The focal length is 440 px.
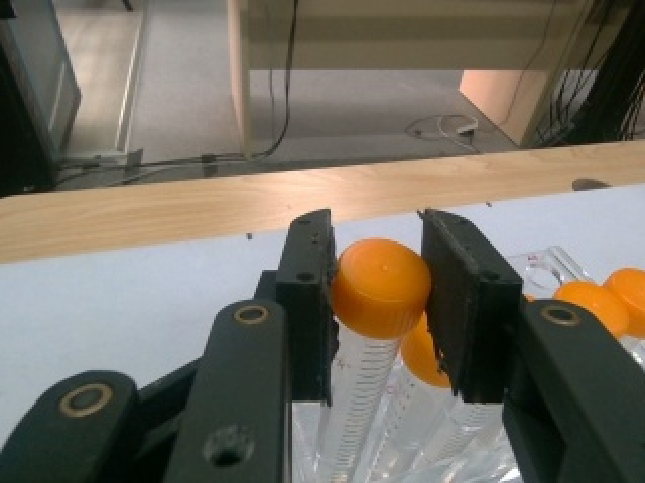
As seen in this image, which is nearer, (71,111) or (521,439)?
(521,439)

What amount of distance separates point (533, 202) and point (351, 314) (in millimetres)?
327

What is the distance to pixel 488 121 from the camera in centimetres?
199.7

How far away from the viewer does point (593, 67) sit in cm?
158.1

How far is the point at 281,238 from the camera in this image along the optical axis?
12.38 inches

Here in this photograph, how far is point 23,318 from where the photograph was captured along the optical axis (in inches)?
9.84

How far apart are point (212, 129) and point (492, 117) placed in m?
1.260

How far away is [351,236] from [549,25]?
5.011ft

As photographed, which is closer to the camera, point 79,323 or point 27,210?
point 79,323

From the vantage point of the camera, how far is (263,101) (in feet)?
5.975

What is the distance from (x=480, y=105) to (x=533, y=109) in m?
0.401

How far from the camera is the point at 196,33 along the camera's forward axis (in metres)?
2.531

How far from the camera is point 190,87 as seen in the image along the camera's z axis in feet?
6.611

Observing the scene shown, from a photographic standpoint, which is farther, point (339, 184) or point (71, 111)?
point (71, 111)

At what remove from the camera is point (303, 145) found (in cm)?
170.5

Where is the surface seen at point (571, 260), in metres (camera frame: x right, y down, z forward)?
(0.123, 0.010, 0.213)

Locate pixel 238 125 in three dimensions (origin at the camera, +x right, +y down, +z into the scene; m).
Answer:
(-0.326, -0.454, 1.721)

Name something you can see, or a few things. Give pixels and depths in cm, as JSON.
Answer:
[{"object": "orange-capped tube", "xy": [379, 288], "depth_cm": 9.6}]
